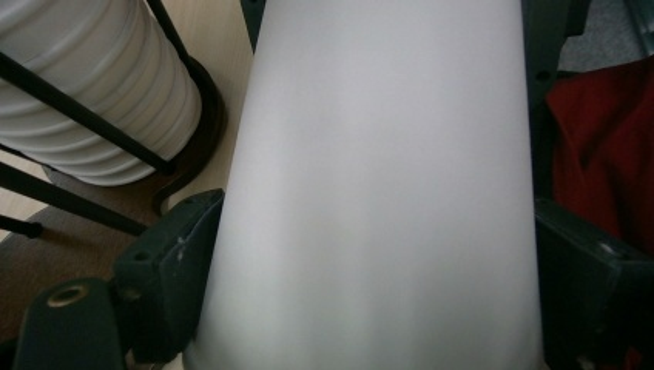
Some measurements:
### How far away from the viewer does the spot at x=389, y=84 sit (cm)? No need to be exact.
6 centimetres

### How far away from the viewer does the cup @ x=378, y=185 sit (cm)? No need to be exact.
6 centimetres

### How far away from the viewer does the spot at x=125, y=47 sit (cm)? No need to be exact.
13 centimetres

